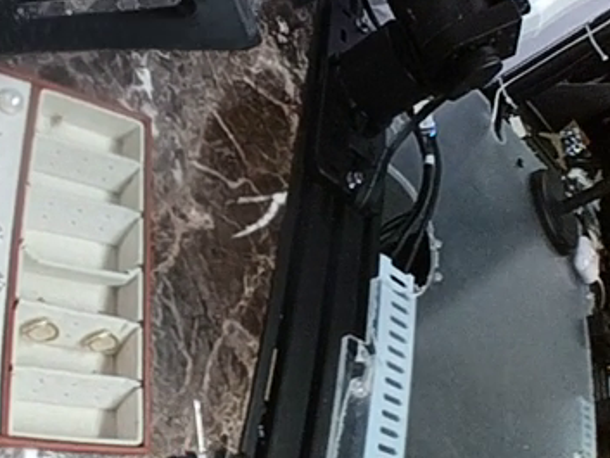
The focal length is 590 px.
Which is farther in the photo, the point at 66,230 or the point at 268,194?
the point at 268,194

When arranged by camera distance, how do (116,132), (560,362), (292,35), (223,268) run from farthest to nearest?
(560,362), (292,35), (223,268), (116,132)

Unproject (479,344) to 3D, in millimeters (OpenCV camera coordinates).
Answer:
(144, 95, 469)

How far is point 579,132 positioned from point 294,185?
3563mm

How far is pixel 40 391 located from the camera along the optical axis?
0.644ft

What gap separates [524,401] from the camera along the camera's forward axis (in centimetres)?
49.8

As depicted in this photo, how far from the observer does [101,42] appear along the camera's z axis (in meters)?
0.15

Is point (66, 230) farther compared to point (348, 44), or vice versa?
point (348, 44)

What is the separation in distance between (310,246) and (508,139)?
0.43 meters

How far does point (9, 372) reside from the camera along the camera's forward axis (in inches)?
7.30

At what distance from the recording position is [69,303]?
0.731 feet

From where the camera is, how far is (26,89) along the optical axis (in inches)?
8.96

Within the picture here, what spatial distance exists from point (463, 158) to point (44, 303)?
458 mm

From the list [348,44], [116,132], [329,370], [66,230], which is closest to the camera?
[66,230]

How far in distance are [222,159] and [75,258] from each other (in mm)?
127

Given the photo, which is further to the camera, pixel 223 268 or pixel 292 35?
pixel 292 35

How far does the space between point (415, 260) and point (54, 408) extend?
11.97 inches

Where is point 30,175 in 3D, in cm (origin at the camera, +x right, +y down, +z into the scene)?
(-10.9, -2.0, 21.8)

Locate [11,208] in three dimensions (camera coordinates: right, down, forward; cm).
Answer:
(-11.1, -0.6, 20.6)

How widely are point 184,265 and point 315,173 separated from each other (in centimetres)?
12.8

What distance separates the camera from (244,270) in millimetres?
317

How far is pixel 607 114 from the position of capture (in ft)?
10.95

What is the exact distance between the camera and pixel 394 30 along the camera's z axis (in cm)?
39.7
